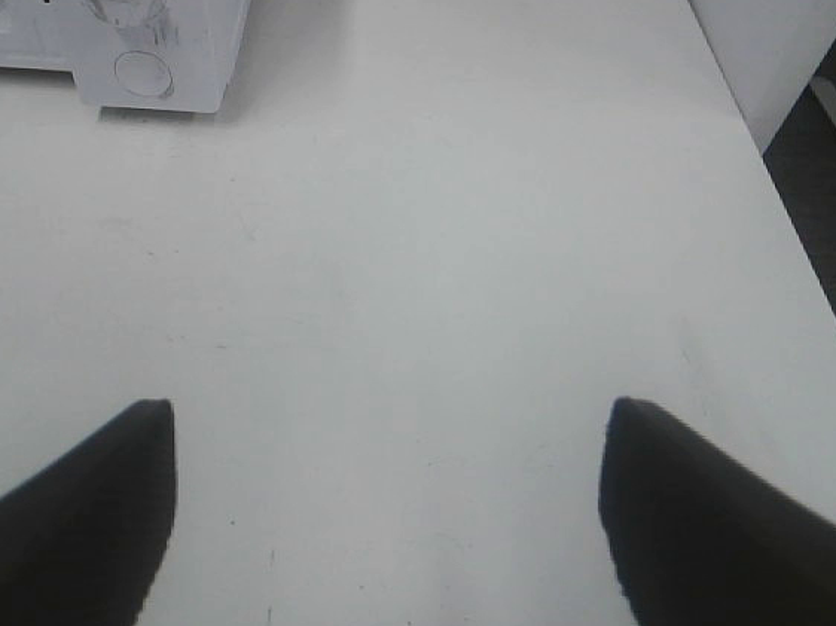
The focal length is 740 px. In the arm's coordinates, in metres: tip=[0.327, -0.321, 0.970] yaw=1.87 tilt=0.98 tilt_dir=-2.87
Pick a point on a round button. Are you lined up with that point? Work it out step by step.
Round button: pixel (143, 73)
Going straight down, the gripper lands: below the image
Gap right in the image ≈ -0.143 m
Gap up in the image ≈ 0.332 m
Image right, in the arm's axes = (cos(yaw), sin(yaw)) = (cos(1.87), sin(1.87)) = (-0.295, 0.956)
Image up, in the arm's axes = (-sin(yaw), cos(yaw)) = (-0.956, -0.295)
Move = gap right × image right + gap up × image up = -0.143 × (-0.295, 0.956) + 0.332 × (-0.956, -0.295) = (-0.275, -0.235) m
New position = tip + move = (0.327, -0.321) + (-0.275, -0.235) = (0.052, -0.556) m
Distance to move = √((-0.275)² + (-0.235)²) = 0.362 m
Lined up (within 0.02 m)? 0.362 ≥ 0.02, so no
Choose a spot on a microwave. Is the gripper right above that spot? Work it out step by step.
Microwave: pixel (133, 12)
Going straight down, the gripper lands: below the image
Gap right in the image ≈ -0.135 m
Gap up in the image ≈ 0.321 m
Image right, in the arm's axes = (cos(yaw), sin(yaw)) = (cos(1.87), sin(1.87)) = (-0.295, 0.956)
Image up, in the arm's axes = (-sin(yaw), cos(yaw)) = (-0.956, -0.295)
Move = gap right × image right + gap up × image up = -0.135 × (-0.295, 0.956) + 0.321 × (-0.956, -0.295) = (-0.267, -0.224) m
New position = tip + move = (0.327, -0.321) + (-0.267, -0.224) = (0.060, -0.545) m
Distance to move = √((-0.267)² + (-0.224)²) = 0.349 m
Lined up (within 0.02 m)? 0.349 ≥ 0.02, so no
